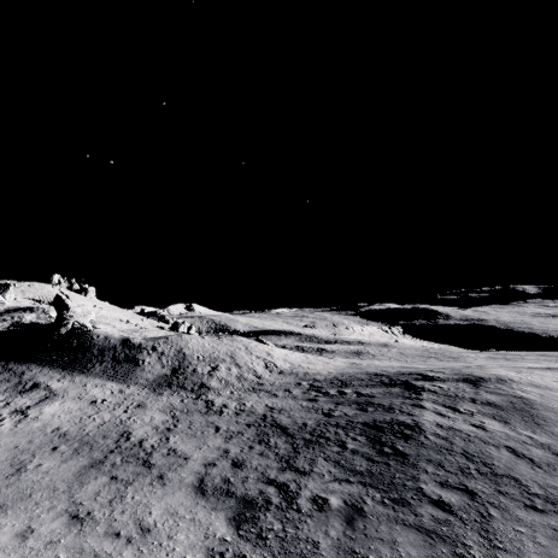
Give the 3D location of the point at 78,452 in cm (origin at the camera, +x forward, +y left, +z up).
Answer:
(1275, 707, -620)

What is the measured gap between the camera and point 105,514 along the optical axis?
8.55 meters

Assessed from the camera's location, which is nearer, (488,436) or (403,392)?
(488,436)

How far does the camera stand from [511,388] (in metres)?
18.3

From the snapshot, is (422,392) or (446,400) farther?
(422,392)

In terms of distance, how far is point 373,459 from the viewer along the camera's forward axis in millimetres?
11287

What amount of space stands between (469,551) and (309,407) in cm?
1060

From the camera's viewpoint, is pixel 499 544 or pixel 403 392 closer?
pixel 499 544

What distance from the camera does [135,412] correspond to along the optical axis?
1774cm

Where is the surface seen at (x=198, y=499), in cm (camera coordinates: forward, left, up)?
(933, 207, -566)

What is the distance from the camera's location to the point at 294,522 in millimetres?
8259

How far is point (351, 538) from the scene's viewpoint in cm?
767

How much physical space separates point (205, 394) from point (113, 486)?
11193 mm

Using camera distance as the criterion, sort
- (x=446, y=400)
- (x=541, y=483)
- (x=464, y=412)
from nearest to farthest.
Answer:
(x=541, y=483) < (x=464, y=412) < (x=446, y=400)

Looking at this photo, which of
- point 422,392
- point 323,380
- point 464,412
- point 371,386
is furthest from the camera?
point 323,380

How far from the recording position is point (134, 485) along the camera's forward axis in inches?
400

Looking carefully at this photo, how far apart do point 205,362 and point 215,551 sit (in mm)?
21044

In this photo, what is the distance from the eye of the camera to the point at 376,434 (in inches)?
518

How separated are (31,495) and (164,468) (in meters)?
3.55

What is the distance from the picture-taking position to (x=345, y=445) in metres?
12.6

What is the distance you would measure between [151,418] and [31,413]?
615 cm

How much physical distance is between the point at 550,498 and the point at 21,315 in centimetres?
4822

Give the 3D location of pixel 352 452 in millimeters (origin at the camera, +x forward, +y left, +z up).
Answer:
(11937, -2256, -5520)
